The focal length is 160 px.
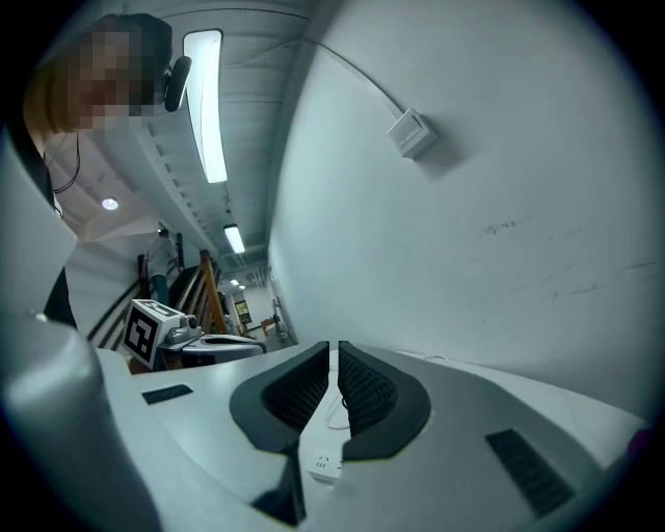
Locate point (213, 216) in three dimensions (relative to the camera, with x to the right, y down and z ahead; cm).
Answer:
(-195.8, -77.8, 212.1)

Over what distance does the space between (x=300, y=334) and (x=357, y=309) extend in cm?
200.2

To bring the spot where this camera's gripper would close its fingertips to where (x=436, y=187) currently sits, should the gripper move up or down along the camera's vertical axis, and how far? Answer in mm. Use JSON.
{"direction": "up", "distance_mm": 228}

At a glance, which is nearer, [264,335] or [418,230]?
[418,230]

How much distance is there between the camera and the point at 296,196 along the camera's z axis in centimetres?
108.4

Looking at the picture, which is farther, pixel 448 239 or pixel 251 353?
pixel 448 239

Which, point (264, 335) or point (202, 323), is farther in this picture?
point (264, 335)

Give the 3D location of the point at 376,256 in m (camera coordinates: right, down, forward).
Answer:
(0.146, -0.030, 0.537)

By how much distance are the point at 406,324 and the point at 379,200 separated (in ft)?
1.358

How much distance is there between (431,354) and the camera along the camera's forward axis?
0.400 meters

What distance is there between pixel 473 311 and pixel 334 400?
0.438 metres

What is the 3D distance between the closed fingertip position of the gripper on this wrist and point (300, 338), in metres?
2.737

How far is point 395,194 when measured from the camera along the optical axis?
40.4cm

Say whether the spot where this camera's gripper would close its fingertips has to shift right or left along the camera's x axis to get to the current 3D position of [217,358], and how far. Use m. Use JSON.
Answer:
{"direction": "left", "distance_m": 0.137}

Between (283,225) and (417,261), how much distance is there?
61.04 inches

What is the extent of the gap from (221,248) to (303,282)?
3.155m

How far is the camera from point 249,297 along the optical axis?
4.303 metres

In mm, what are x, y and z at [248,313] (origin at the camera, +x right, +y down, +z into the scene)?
(-2455, 1393, 4080)

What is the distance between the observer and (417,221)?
1.215 ft

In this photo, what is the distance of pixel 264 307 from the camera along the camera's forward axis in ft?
14.213

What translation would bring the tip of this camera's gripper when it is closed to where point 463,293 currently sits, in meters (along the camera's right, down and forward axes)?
(0.305, 0.014, 0.194)

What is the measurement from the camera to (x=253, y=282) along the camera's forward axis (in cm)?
427.7

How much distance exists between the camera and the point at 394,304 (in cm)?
51.4

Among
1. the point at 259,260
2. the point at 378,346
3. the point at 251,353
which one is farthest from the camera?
the point at 259,260

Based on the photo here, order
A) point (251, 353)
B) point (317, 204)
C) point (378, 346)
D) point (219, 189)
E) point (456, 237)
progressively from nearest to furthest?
point (251, 353) < point (456, 237) < point (378, 346) < point (317, 204) < point (219, 189)

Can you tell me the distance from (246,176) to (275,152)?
2.004 feet

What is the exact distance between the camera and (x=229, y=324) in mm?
2755
